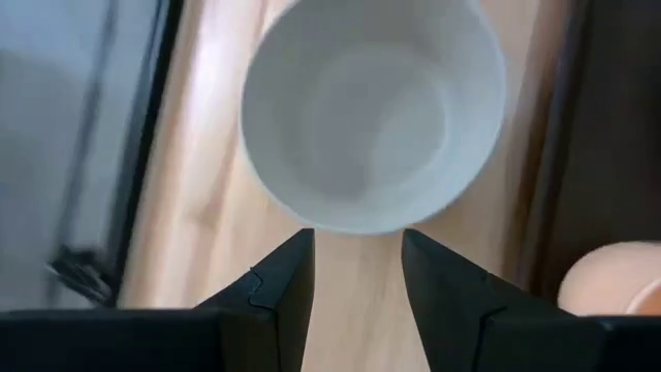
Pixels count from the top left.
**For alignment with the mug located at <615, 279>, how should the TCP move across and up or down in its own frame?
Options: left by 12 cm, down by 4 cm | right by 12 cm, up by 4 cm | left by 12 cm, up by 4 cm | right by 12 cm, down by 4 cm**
right by 12 cm, down by 4 cm

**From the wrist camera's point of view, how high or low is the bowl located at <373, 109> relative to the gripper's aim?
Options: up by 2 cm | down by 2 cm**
up by 2 cm

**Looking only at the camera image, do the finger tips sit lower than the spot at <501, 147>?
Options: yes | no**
yes

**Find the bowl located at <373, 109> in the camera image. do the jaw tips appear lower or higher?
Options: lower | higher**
lower

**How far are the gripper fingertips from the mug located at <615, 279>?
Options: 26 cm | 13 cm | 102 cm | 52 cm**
13 cm

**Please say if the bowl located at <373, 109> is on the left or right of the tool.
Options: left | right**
right

